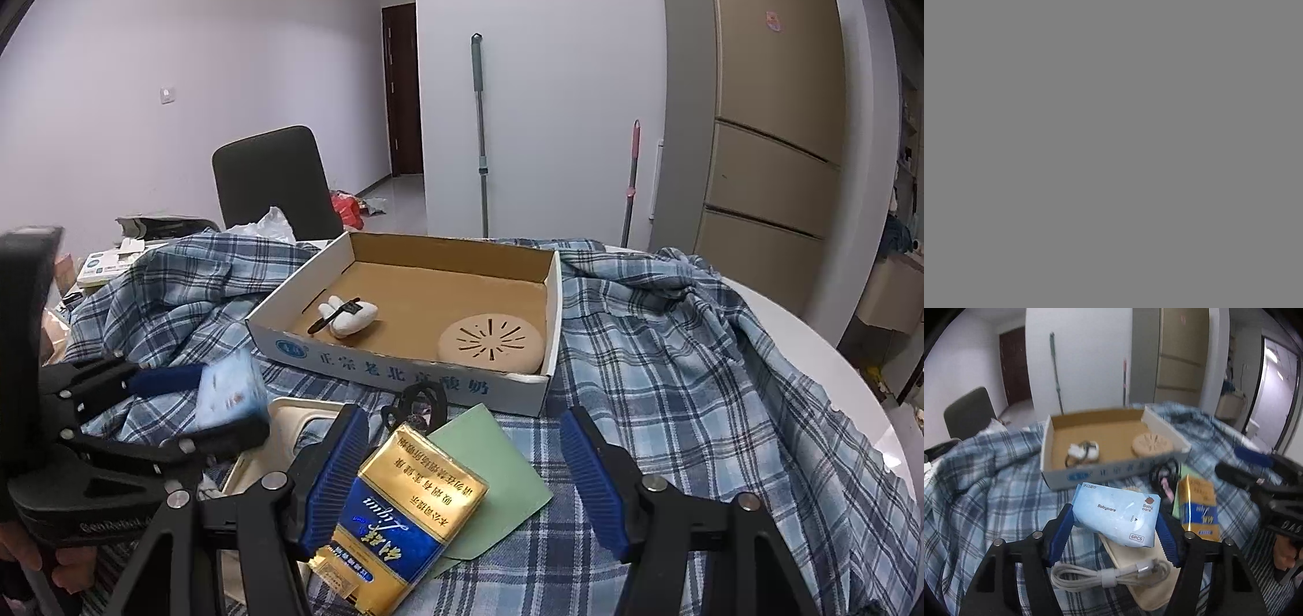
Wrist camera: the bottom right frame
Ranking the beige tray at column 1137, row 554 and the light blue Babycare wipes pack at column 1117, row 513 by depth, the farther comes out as the beige tray.
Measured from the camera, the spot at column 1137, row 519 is 10.1 centimetres away.
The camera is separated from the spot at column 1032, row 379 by 94.5 centimetres.
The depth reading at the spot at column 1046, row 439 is 22.8 centimetres.
